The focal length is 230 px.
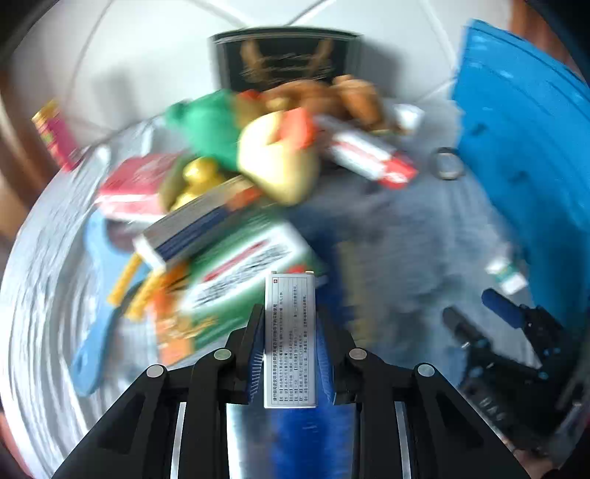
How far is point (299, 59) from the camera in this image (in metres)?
0.32

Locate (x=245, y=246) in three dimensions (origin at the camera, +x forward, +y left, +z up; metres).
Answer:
(0.189, 0.038, 0.004)

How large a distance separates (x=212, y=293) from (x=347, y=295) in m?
0.12

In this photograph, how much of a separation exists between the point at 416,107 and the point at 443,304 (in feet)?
1.91

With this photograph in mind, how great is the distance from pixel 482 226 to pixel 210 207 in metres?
0.39

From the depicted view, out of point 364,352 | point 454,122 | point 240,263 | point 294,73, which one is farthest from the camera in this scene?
point 454,122

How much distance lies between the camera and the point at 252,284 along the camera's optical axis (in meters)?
0.17

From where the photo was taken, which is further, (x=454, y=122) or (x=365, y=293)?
(x=454, y=122)

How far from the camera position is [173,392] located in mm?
60

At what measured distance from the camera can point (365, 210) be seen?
0.27 meters

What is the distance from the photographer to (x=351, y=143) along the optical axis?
0.24 metres

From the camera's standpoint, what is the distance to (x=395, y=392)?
2.45 inches

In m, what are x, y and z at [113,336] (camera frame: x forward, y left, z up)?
(0.181, 0.196, -0.094)

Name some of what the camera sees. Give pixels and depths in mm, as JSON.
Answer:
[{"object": "grey printed box", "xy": [290, 332], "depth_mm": 108}]

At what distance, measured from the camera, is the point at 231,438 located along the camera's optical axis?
145 millimetres

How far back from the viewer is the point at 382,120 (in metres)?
0.28

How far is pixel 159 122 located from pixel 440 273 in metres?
0.61

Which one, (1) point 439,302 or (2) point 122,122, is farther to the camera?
(2) point 122,122
